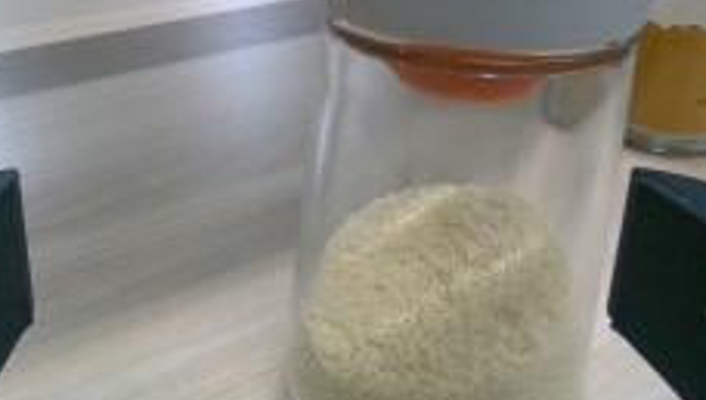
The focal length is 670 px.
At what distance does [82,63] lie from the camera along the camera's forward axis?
1.043ft

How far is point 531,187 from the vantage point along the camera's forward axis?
101 mm

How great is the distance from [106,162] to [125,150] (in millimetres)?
11

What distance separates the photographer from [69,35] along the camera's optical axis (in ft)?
1.16

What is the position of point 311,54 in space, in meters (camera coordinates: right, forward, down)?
(-0.022, 0.342, -0.075)

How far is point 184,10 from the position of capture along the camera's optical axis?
407mm

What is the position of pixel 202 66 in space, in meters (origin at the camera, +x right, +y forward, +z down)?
(-0.074, 0.319, -0.065)

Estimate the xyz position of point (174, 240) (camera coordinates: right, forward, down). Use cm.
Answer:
(-5.2, 19.2, 1.2)

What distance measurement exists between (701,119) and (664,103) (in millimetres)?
14

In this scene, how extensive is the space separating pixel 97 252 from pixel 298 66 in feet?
0.56

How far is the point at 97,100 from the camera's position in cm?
27.8

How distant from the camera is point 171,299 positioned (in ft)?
0.56

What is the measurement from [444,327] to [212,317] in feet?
0.25

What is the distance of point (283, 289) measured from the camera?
177 mm

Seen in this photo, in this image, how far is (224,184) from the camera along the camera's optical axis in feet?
0.73

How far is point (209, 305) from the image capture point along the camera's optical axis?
0.17 meters

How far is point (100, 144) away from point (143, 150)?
0.02m

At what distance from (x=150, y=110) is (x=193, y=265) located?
0.11 meters
